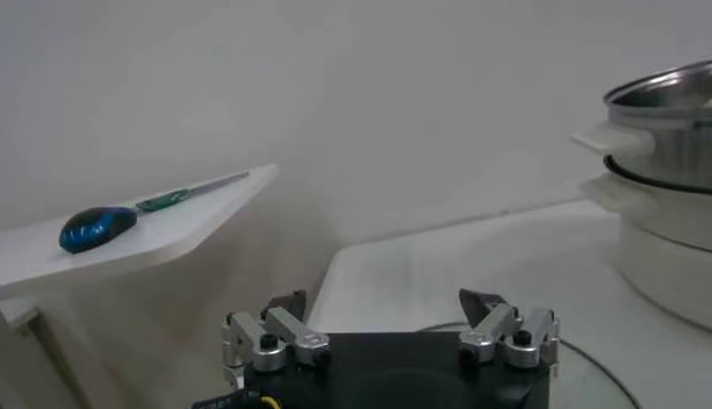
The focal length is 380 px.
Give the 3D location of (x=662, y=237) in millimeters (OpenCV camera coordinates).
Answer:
(301, 32, 364)

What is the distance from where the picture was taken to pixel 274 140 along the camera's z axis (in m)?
0.717

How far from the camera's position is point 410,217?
0.750 m

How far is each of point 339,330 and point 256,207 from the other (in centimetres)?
35.4

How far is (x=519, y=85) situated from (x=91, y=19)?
0.753 metres

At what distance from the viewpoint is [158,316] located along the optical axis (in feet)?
2.961

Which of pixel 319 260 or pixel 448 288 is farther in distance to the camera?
pixel 319 260

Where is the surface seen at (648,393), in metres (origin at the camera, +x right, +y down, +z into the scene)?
(0.247, 0.159, 0.313)

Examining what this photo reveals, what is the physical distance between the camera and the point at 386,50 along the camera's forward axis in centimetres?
64.8

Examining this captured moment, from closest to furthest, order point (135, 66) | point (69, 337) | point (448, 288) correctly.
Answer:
point (448, 288)
point (135, 66)
point (69, 337)

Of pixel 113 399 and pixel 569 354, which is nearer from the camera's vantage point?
pixel 569 354

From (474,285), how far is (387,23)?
1.446 ft

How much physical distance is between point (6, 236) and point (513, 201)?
0.938m

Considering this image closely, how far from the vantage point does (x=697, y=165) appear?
1.014ft

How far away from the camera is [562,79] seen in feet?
2.100

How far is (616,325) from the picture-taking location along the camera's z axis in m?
0.390

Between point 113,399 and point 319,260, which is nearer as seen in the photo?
point 319,260

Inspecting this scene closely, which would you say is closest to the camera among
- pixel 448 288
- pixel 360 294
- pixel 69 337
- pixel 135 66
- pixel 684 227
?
pixel 684 227

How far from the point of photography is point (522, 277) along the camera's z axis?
1.689 feet

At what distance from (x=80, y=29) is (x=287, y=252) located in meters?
0.546

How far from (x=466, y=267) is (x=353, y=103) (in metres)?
0.341

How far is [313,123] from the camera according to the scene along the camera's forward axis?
70.1 centimetres

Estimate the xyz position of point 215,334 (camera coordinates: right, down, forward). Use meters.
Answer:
(-0.332, 0.306, 0.904)
